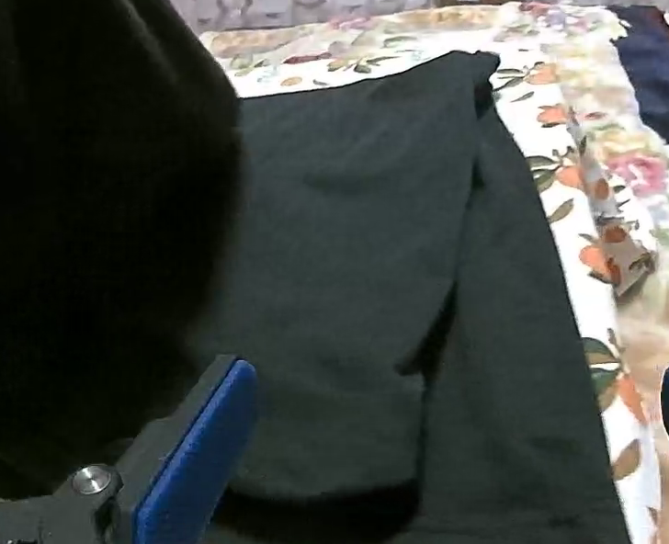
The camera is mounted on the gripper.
- the depth at pixel (418,504)? I need it in centimetres.
- 15.5 cm
- the depth at pixel (547,424)? I need it in centimetres.
- 15.7 cm
- the depth at pixel (617,126)? I need it in centimetres.
- 76.8 cm
- the depth at pixel (53,527)? I need it in centimetres.
- 6.7 cm
- the depth at pixel (411,32)? I need it in centimetres.
- 125.2 cm
- the depth at pixel (574,33)? I need it in centimetres.
- 109.1 cm
- Can you tell how far pixel (636,47) is from the camera? I need it in centimetres.
- 99.0 cm
- Please give distance of pixel (574,33) from pixel (53,527). I need it in centimetres.
- 129.5 cm
